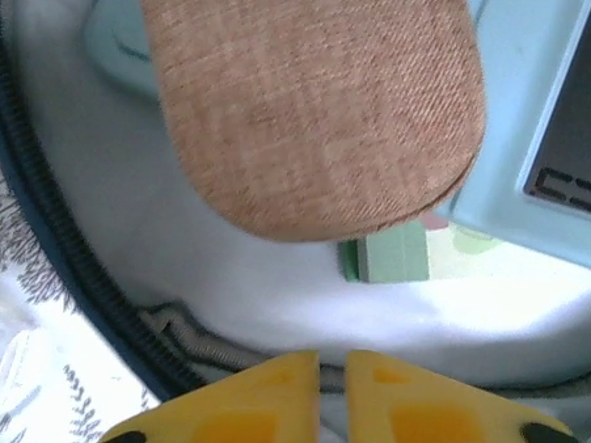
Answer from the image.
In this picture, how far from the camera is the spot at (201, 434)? 2.8 inches.
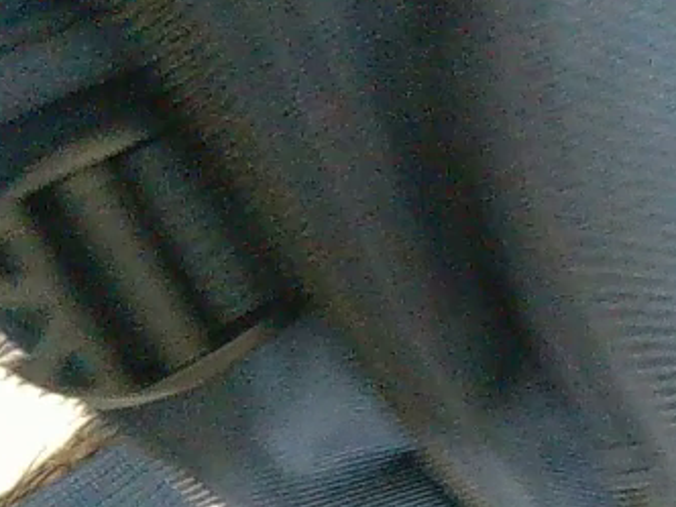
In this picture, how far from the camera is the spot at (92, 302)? 4.0 inches.
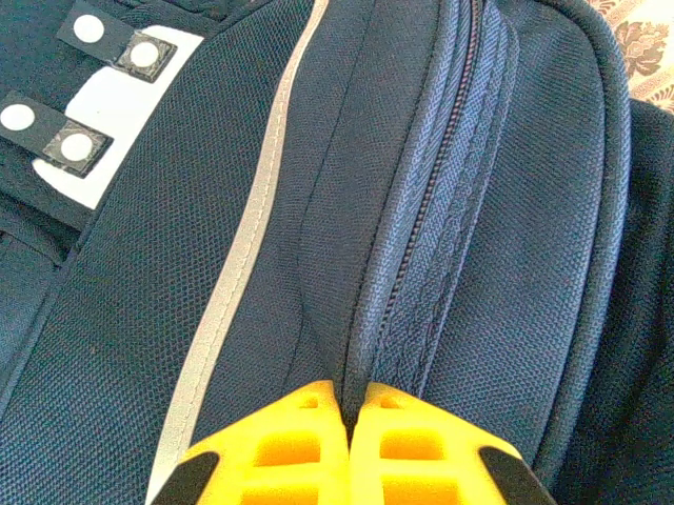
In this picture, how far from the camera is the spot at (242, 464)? 2.4 inches.
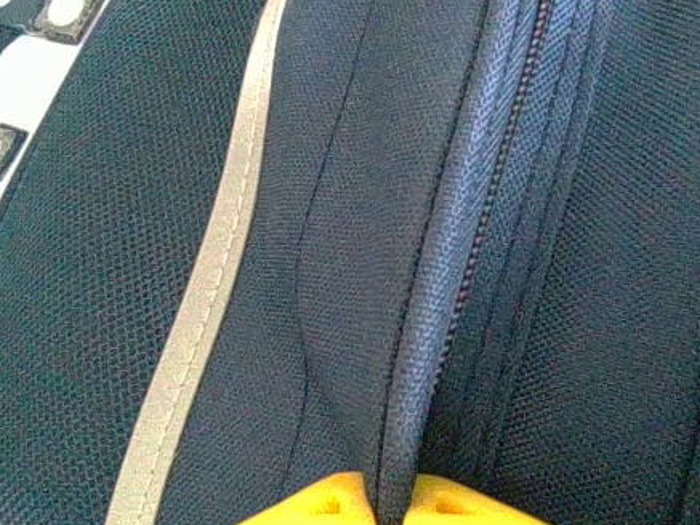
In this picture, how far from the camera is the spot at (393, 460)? 3.2 inches.
